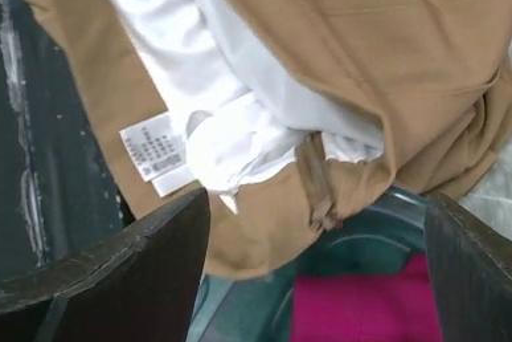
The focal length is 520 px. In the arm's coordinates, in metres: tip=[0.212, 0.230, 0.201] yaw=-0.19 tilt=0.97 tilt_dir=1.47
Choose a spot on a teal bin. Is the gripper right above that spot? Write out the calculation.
Teal bin: pixel (244, 317)
Going straight down, the gripper lands at: (326, 201)
Gap right in the picture ≈ -0.081 m
Gap up in the picture ≈ -0.081 m
Picture right, in the arm's axes = (cos(yaw), sin(yaw)) = (cos(-0.19), sin(-0.19)) = (0.982, -0.189)
Picture up, in the arm's axes = (-sin(yaw), cos(yaw)) = (0.189, 0.982)
Move = gap right · picture right + gap up · picture up = -0.081 · (0.982, -0.189) + (-0.081) · (0.189, 0.982) = (-0.095, -0.064) m
Goal = tip + move = (0.212, 0.230) + (-0.095, -0.064) = (0.117, 0.166) m
Length of the move = √((-0.095)² + (-0.064)²) = 0.115 m
Lined up (within 0.02 m)? 0.115 ≥ 0.02, so no
